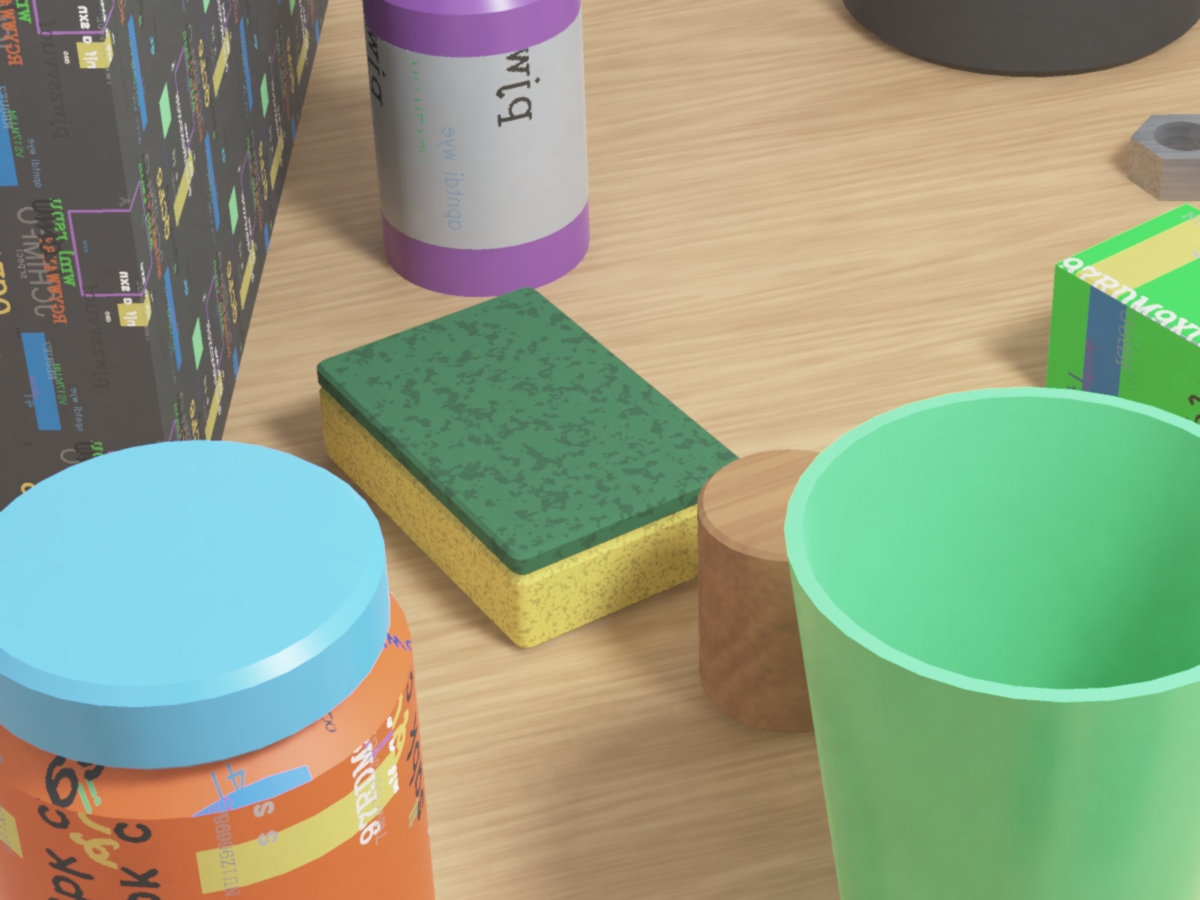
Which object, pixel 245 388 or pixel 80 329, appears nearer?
pixel 80 329

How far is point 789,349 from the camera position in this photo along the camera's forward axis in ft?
2.322

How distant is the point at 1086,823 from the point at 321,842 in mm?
138

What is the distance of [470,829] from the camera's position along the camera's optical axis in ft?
1.853

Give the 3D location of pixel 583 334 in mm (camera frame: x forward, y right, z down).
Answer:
(666, -4, -28)

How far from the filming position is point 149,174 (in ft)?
1.955

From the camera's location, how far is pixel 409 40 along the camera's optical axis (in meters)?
0.693

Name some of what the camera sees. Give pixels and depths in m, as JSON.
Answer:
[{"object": "sponge", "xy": [523, 461], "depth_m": 0.623}]

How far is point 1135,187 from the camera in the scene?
30.30 inches

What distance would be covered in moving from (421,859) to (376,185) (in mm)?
394

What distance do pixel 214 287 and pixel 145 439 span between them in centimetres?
7.4

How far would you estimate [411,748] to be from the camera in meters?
0.404

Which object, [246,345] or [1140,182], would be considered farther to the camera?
[1140,182]

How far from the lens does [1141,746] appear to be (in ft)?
1.458

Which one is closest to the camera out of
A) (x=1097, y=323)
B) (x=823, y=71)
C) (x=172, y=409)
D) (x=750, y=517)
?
(x=750, y=517)

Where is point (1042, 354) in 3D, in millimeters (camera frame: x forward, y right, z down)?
(702, 113, -24)

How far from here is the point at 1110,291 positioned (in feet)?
2.142

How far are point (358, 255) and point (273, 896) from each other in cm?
38.3
